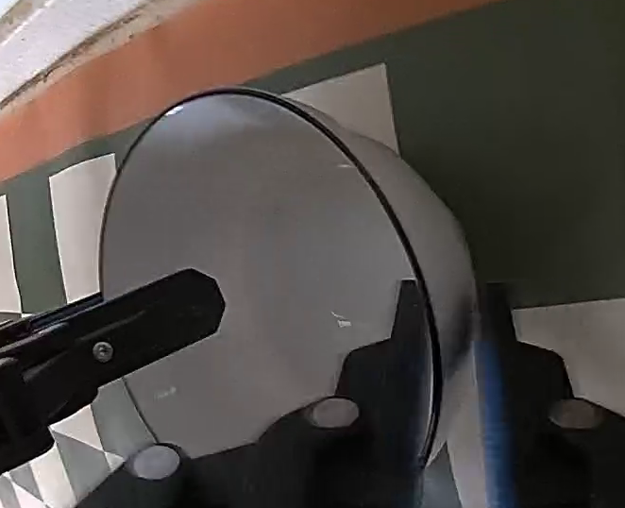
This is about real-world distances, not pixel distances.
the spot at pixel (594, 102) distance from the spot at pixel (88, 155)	0.22 metres.
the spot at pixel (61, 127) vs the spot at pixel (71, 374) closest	The spot at pixel (71, 374).
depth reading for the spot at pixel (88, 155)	0.26 metres.
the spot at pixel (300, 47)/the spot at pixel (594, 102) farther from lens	The spot at pixel (300, 47).
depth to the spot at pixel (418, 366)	0.10 metres.
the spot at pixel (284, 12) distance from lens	0.17 metres.
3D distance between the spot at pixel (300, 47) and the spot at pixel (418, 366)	0.11 metres.
